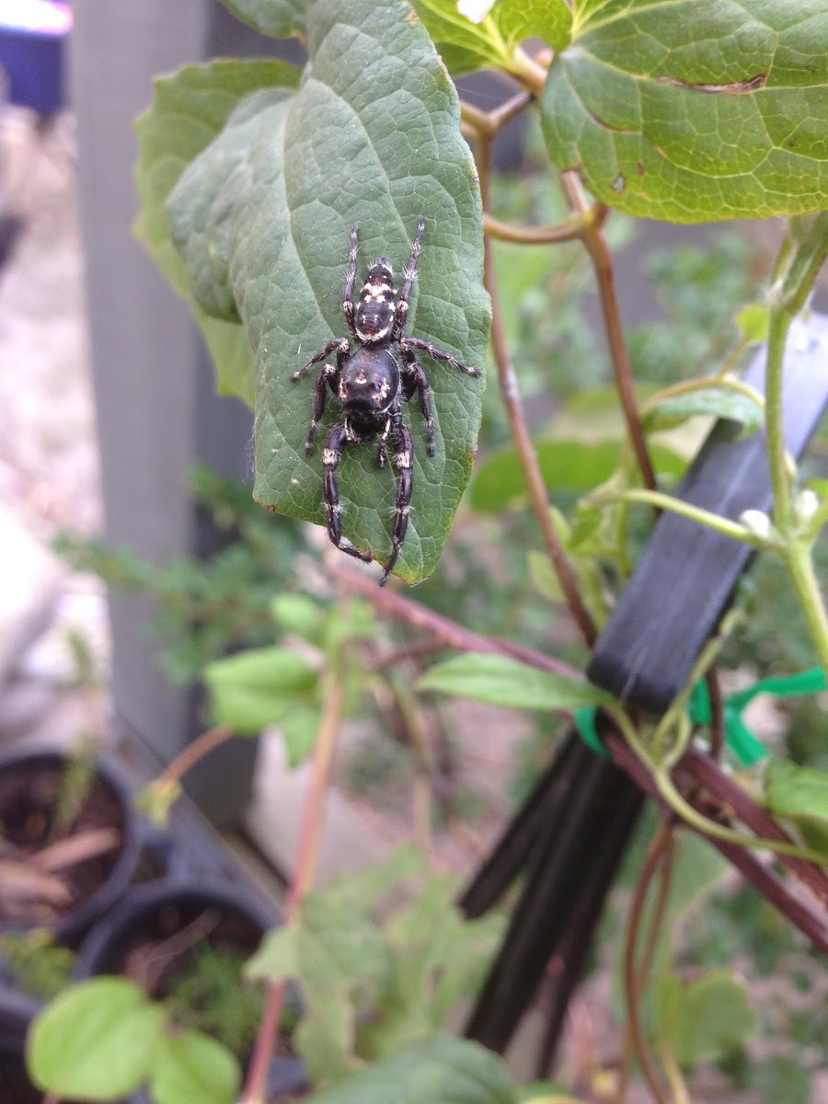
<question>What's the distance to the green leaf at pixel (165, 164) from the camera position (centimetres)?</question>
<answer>Maybe 7.4 cm.</answer>
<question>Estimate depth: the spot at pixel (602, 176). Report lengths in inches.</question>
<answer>Roughly 2.2 in.</answer>
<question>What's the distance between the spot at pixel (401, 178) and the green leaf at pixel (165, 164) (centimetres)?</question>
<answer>About 2.9 cm.</answer>
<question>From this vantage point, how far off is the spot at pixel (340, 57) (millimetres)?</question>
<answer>Depth: 55 mm.</answer>
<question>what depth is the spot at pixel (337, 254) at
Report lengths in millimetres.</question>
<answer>54 mm, roughly.</answer>
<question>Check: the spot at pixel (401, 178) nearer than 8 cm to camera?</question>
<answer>Yep.</answer>
